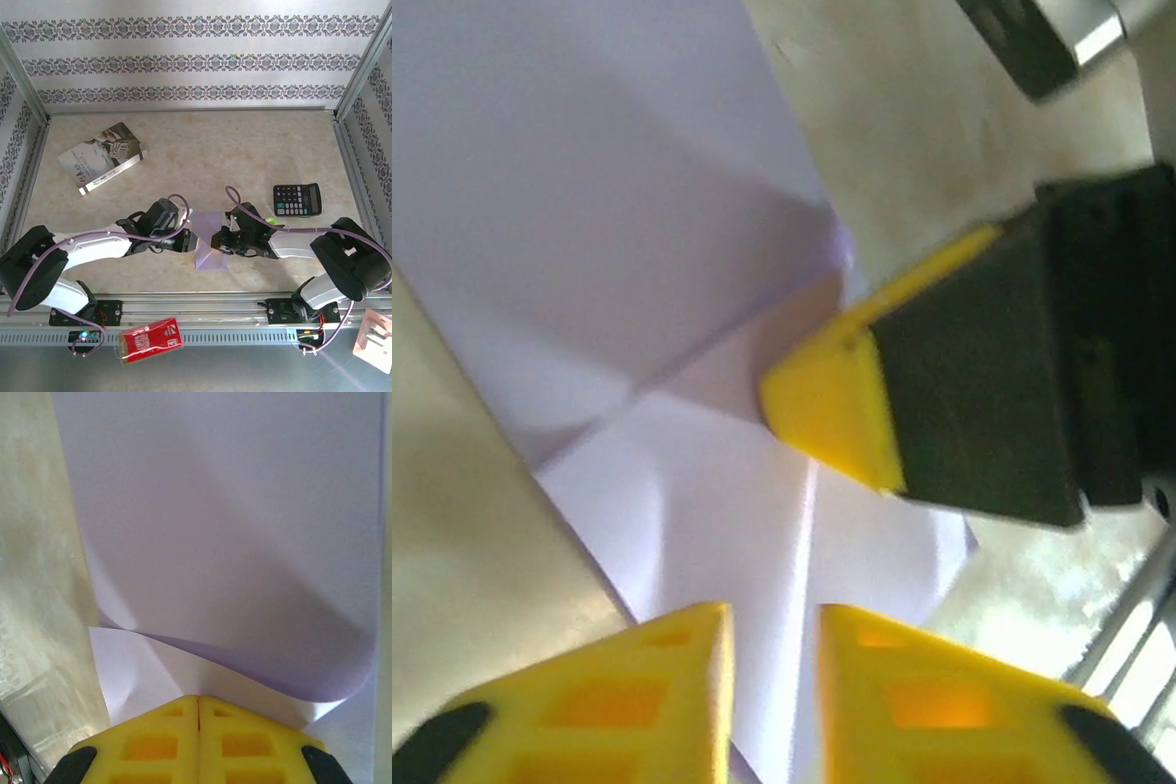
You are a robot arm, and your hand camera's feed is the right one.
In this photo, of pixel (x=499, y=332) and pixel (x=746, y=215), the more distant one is pixel (x=746, y=215).
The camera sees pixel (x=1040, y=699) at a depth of 65 mm.
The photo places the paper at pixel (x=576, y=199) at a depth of 132 mm.
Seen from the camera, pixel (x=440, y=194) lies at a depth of 118 mm.
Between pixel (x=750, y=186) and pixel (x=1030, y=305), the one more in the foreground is pixel (x=1030, y=305).
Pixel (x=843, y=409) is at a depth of 133 mm.
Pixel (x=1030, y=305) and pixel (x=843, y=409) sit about 39 mm from each other.
